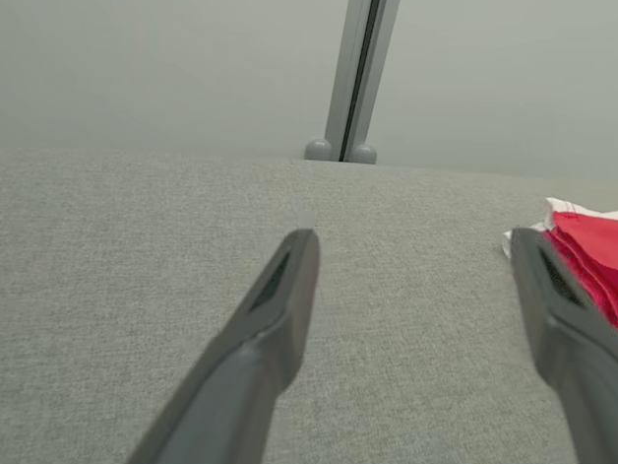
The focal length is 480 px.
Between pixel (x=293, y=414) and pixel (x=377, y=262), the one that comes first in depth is pixel (x=293, y=414).
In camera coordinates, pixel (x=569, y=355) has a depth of 7 cm.
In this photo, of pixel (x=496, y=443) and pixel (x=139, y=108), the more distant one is pixel (x=139, y=108).
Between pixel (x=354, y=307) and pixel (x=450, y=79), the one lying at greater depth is pixel (x=450, y=79).
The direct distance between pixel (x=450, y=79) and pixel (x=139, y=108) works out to 42 cm.
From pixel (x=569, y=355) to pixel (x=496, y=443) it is 15 cm.
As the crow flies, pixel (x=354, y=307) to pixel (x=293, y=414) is 7 cm.
